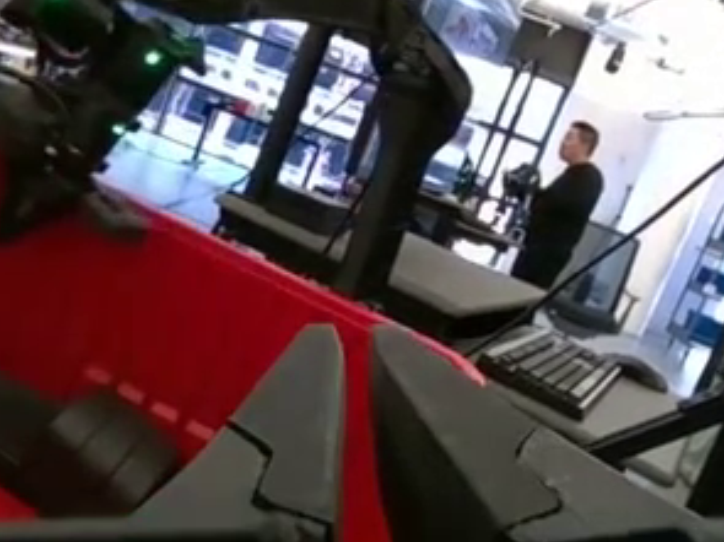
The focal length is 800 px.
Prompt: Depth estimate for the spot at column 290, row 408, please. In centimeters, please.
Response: 8.0 cm

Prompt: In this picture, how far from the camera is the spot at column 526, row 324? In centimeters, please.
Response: 153.3 cm

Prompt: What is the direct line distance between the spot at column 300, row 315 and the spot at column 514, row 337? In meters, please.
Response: 0.812 m

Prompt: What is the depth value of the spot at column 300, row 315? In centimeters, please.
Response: 63.7 cm

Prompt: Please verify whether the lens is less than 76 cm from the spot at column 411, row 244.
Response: No

